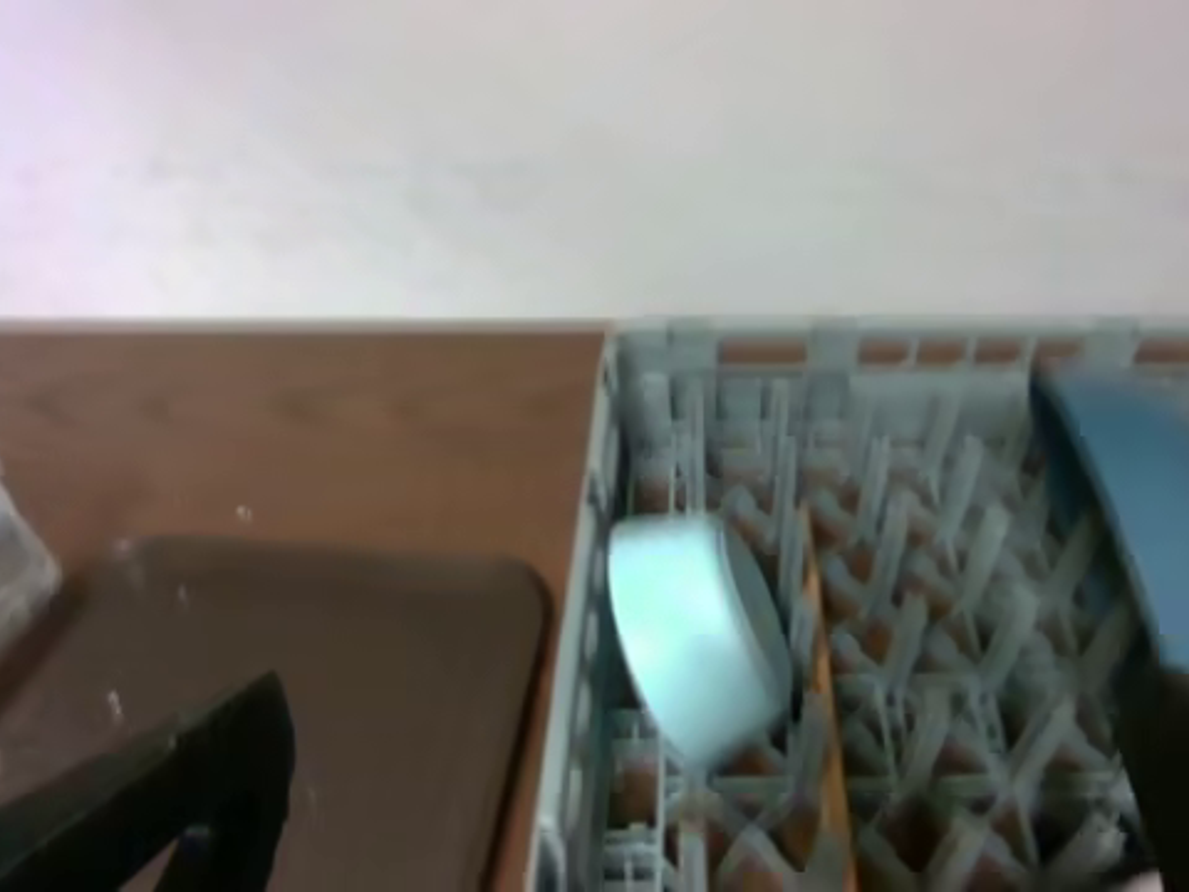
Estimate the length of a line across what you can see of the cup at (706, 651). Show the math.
Physical span ≈ 10.8 cm
Edges: (651, 516), (745, 743)
Span in the image = √((745 - 651)² + (743 - 516)²) = 246 px
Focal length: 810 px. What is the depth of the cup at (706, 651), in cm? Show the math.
Distance from the camera = focal length × physical span / span in the image = 810 × 10.8 / 246 = 35.6 cm
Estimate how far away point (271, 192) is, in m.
0.61
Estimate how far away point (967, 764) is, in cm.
40.6
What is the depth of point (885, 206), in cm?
62.3
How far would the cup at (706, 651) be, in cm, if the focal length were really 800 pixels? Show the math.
Distance from the camera = focal length × physical span / span in the image = 800 × 10.8 / 246 = 35.1 cm
